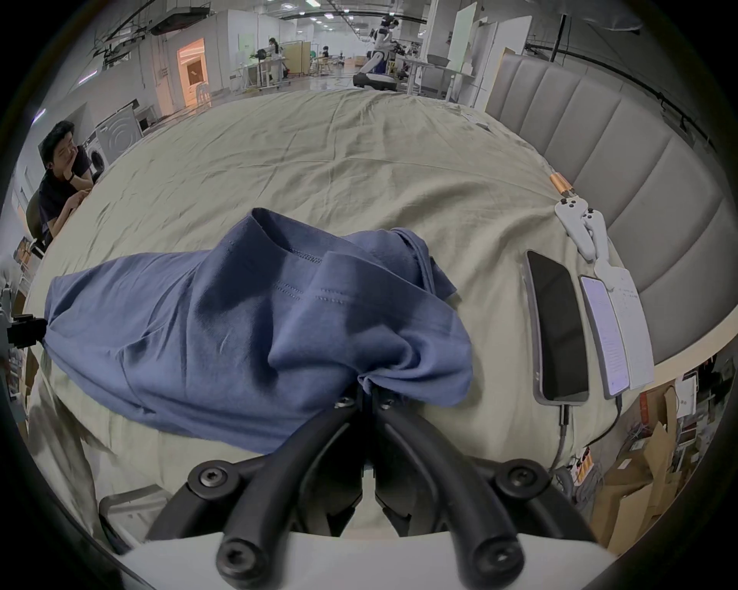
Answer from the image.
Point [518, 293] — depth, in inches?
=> 7.0
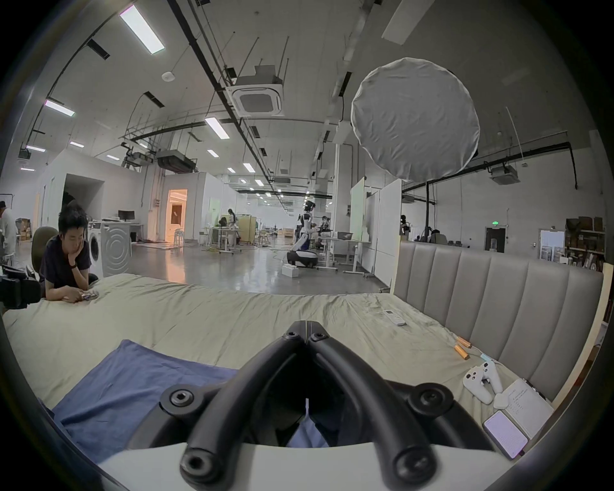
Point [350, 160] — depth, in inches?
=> 227.0
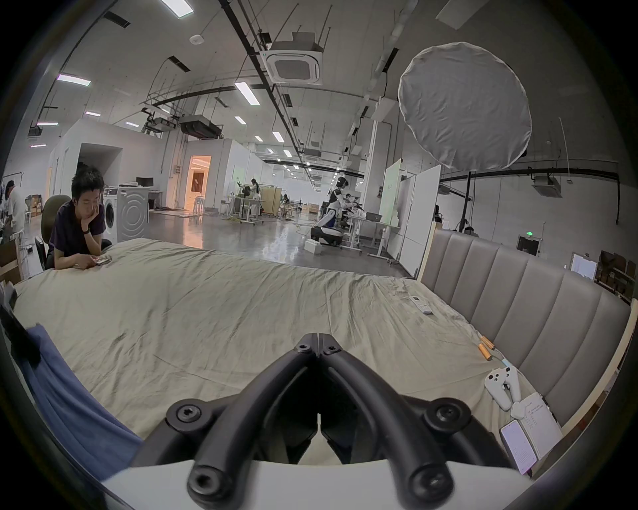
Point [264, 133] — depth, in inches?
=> 247.3
